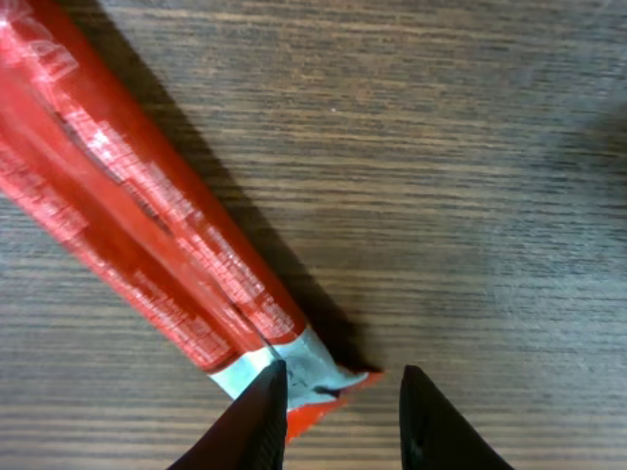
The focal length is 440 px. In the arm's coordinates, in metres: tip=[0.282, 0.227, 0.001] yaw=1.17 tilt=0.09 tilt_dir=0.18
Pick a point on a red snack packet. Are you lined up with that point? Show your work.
Red snack packet: pixel (19, 97)
Where the gripper would land: (340, 359)
Offset right in the picture ~ -0.052 m
Offset up in the picture ~ 0.061 m
Picture right, in the arm's axes = (cos(yaw), sin(yaw)) = (cos(1.17), sin(1.17)) = (0.390, 0.921)
Picture up, in the arm's axes = (-sin(yaw), cos(yaw)) = (-0.921, 0.390)
Move = offset right * picture right + offset up * picture up = -0.052 * (0.390, 0.921) + 0.061 * (-0.921, 0.390) = (-0.076, -0.024) m
Goal = tip + move = (0.282, 0.227) + (-0.076, -0.024) = (0.206, 0.203) m
Distance to move = sqrt((-0.076)**2 + (-0.024)**2) = 0.080 m
Lined up (within 0.02 m)? 0.080 >= 0.02, so no
